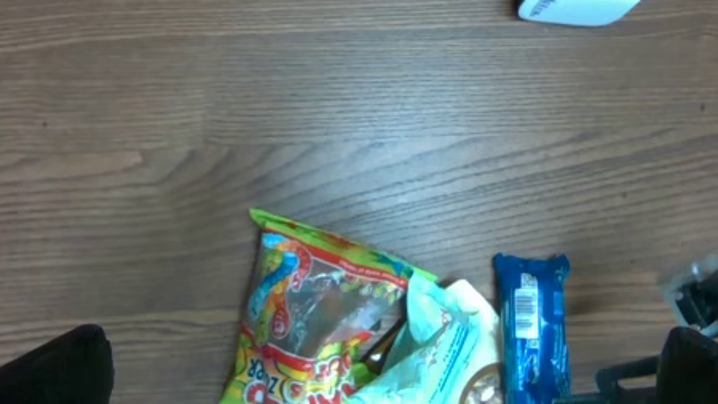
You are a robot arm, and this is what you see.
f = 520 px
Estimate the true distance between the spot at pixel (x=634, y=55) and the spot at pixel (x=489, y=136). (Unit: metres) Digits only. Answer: 0.153
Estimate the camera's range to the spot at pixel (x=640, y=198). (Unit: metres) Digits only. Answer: 0.438
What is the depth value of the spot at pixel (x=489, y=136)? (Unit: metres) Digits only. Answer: 0.427
